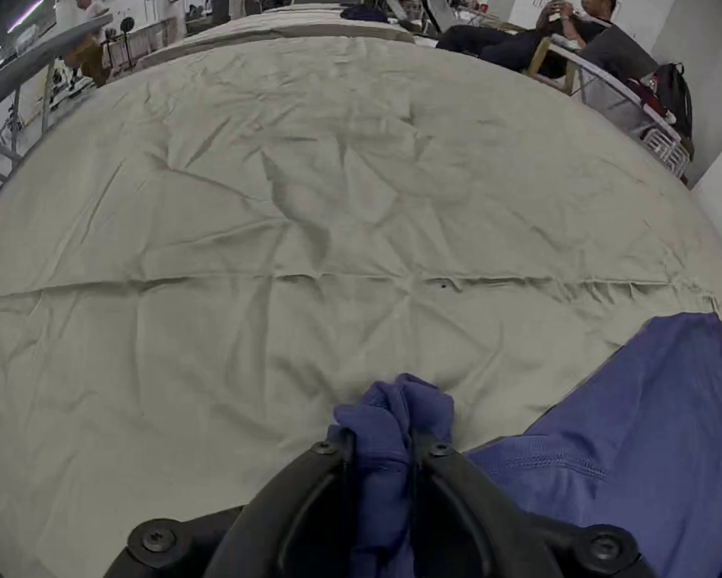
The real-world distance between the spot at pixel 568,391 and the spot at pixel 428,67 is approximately 21 inches.
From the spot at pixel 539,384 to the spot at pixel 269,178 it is 8 inches.
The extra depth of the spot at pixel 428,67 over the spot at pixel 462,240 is 9 inches.
